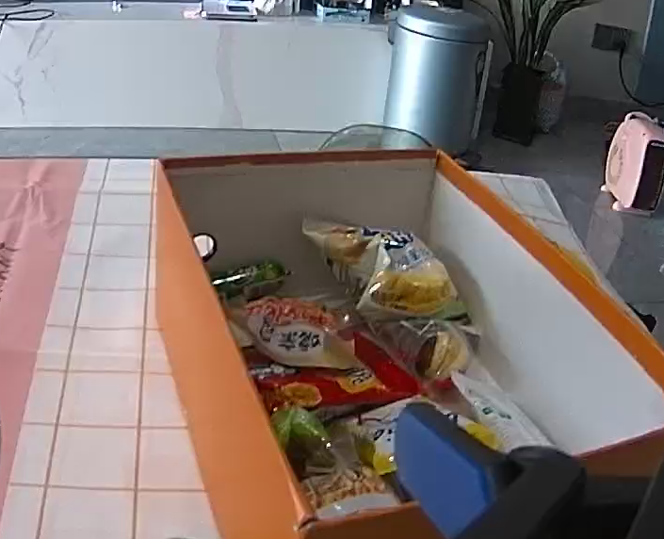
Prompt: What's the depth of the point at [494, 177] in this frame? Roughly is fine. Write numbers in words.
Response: three feet

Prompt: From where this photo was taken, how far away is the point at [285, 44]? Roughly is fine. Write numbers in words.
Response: six feet

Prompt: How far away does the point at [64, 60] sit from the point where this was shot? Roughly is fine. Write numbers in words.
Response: six feet

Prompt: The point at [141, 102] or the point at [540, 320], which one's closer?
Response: the point at [540, 320]

